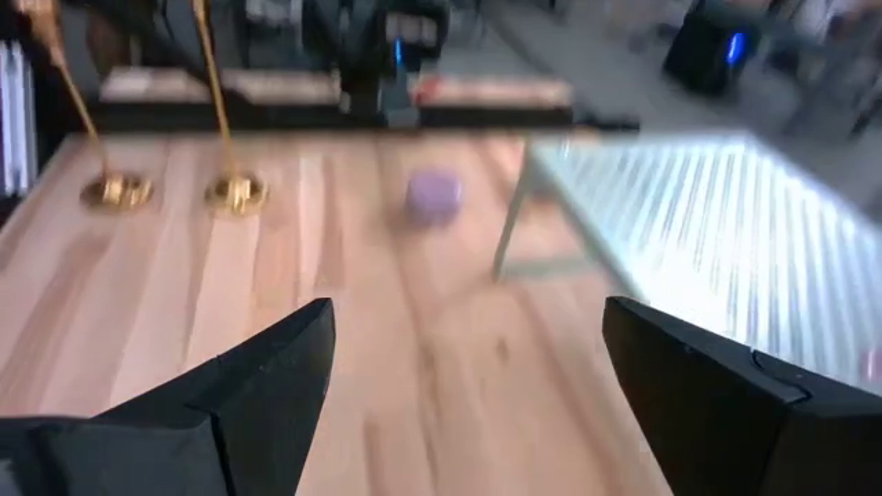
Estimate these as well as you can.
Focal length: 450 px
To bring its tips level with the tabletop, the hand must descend twenty-four centimetres.
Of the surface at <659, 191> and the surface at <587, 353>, the surface at <659, 191> is higher.
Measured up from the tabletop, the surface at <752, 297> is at fifteen centimetres.
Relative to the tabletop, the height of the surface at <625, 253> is fifteen centimetres.
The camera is thirty-three centimetres above the tabletop.
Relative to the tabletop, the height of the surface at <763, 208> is fifteen centimetres.
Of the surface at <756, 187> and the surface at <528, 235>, the surface at <528, 235> is lower.
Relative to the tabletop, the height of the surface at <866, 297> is fifteen centimetres.
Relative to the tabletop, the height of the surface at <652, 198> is fifteen centimetres.
